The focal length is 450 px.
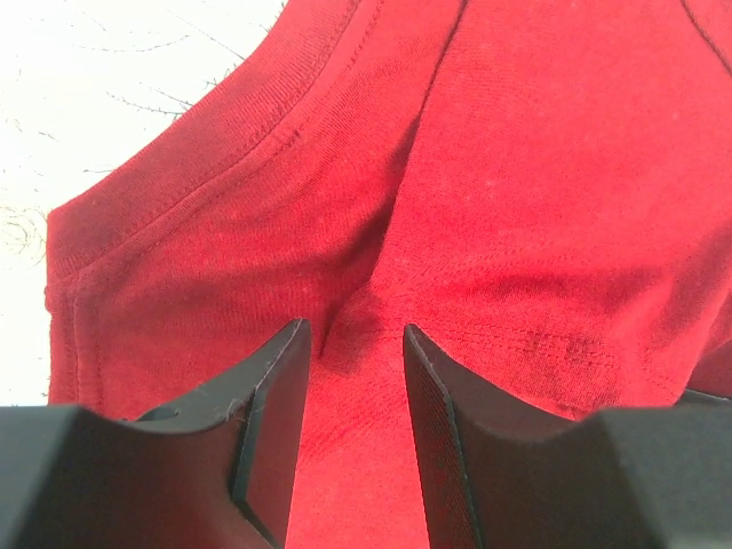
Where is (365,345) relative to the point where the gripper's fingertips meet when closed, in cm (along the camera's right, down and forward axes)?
(0.4, 0.6, 1.3)

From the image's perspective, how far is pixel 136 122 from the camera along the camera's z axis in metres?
0.131

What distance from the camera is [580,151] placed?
163 millimetres

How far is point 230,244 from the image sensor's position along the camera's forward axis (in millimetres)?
142

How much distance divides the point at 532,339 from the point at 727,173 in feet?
0.349

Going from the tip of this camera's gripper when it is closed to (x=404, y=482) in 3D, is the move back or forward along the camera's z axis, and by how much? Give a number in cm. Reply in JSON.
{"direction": "forward", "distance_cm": 4.7}

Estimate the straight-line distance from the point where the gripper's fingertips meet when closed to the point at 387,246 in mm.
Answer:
31

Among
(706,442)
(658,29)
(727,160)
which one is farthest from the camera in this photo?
(727,160)

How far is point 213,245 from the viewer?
0.141 metres

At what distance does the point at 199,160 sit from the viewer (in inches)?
5.18

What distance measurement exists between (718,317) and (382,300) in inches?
6.36

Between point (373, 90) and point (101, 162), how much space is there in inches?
3.36

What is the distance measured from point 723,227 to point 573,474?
20.9 centimetres

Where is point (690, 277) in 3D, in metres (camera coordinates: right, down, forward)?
(0.144, -0.001, 0.191)

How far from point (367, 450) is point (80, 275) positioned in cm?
12.3

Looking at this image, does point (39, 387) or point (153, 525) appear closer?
point (153, 525)

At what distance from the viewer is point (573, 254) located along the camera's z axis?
0.564 feet

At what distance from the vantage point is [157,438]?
0.138ft

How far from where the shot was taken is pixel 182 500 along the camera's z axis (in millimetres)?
55

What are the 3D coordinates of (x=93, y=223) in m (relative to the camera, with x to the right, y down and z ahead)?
(-0.077, -0.016, 0.129)

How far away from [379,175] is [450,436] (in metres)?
0.099

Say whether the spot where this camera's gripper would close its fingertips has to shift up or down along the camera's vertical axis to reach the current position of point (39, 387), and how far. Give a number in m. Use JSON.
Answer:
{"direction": "down", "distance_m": 0.019}

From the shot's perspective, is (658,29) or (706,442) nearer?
(706,442)

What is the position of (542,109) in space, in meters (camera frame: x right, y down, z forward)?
(0.064, -0.059, 0.154)

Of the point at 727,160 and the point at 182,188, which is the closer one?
the point at 182,188

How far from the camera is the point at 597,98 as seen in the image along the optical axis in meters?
0.158

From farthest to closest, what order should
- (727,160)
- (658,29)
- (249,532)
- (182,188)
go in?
1. (727,160)
2. (658,29)
3. (182,188)
4. (249,532)
